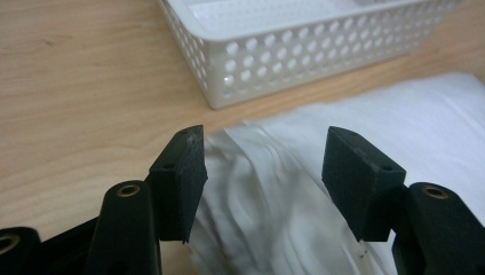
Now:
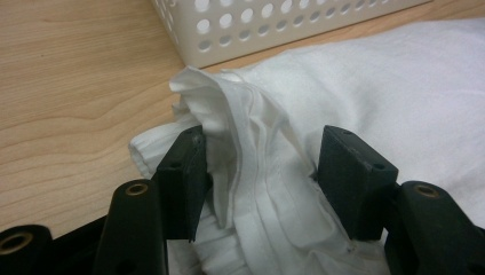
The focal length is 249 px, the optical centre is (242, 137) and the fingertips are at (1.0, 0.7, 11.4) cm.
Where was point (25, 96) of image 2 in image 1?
[83, 128]
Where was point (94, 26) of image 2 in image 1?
[134, 70]
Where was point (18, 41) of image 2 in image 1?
[75, 82]
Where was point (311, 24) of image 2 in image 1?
[311, 75]
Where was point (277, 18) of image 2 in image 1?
[284, 72]
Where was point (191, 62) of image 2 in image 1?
[216, 104]
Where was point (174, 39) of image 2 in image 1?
[202, 85]
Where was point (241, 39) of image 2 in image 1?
[256, 87]
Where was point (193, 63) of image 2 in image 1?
[218, 105]
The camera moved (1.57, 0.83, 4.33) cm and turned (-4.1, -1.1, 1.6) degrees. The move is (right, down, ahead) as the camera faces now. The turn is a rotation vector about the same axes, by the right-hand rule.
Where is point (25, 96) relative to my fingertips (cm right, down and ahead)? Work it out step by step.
Same point in image 1: (83, 128)
Lens distortion: small
With the camera's turn undone = (83, 128) rotated by (4.1, 1.1, -1.6) degrees = (89, 115)
Disparity in x = 89 - 25 = 64 px
Pixels from centre = 89 - 242 = -153 px
Depth = (focal length × move right - pixels from centre × move ahead) / disparity = (249 × 1.57 - (-153) × 4.33) / 64 = (390.93 - (-662.49)) / 64 = 1053.42 / 64 = 16.5 cm
Right of the camera = (x - centre x) × depth / focal length = (25 - 242) × 16.5 / 249 = -14.4 cm
Down from the camera = (y - centre y) × depth / focal length = (96 - 137) × 16.5 / 249 = -2.7 cm
From the fingertips = (right, down, depth) - fingertips = (-14.4, -2.7, 16.5) - (1.0, 0.7, 11.4) = (-15.4, -3.4, 5.1) cm
Is that point where the fingertips would close? no
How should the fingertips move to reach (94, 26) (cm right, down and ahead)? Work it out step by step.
Same point in image 1: (134, 70)
Lens distortion: small
With the camera's turn undone = (134, 70) rotated by (4.1, 1.1, -1.6) degrees = (135, 54)
Disparity in x = 135 - 94 = 41 px
Pixels from centre = 135 - 242 = -107 px
Depth = (focal length × move right - pixels from centre × move ahead) / disparity = (249 × 1.57 - (-107) × 4.33) / 41 = (390.93 - (-463.31)) / 41 = 854.24 / 41 = 20.8 cm
Right of the camera = (x - centre x) × depth / focal length = (94 - 242) × 20.8 / 249 = -12.4 cm
Down from the camera = (y - centre y) × depth / focal length = (26 - 137) × 20.8 / 249 = -9.3 cm
From the fingertips = (right, down, depth) - fingertips = (-12.4, -9.3, 20.8) - (1.0, 0.7, 11.4) = (-13.4, -10.0, 9.4) cm
Is that point where the fingertips would close? no
